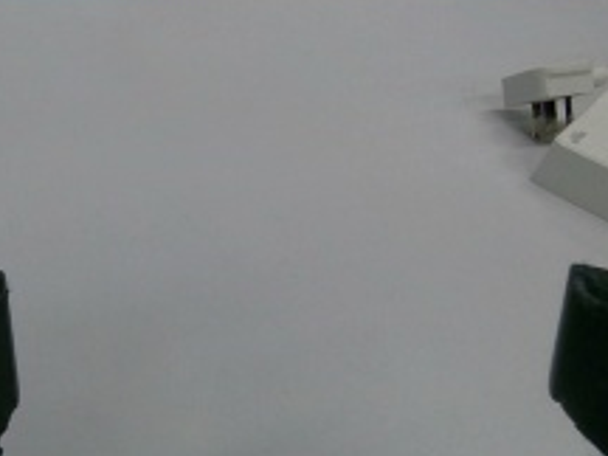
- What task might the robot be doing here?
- Possibly picking up or plugging in a plug
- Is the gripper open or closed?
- Open
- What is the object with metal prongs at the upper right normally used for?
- It is normally used to connect an electrical device to a power socket.
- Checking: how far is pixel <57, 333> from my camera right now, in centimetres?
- 18.5 centimeters
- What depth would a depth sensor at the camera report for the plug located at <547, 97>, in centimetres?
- 33.3 centimeters
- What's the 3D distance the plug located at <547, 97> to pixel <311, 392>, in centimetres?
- 22.0 centimeters
